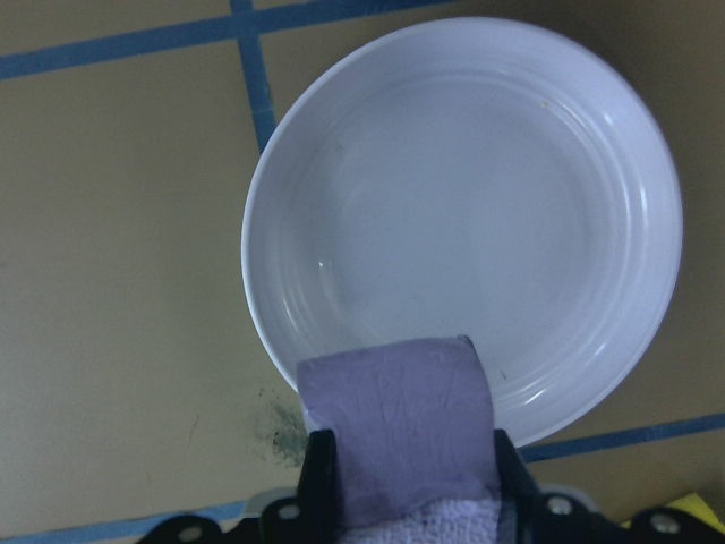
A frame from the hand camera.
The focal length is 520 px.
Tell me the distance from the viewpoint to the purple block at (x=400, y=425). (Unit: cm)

13.7 centimeters

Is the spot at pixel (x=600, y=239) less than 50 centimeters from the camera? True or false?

True

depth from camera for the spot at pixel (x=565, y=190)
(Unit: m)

0.252 meters

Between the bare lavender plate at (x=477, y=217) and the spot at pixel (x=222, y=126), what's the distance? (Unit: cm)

12.7 centimeters

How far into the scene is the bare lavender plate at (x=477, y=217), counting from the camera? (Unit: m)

0.254 meters

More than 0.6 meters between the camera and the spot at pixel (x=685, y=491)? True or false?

False

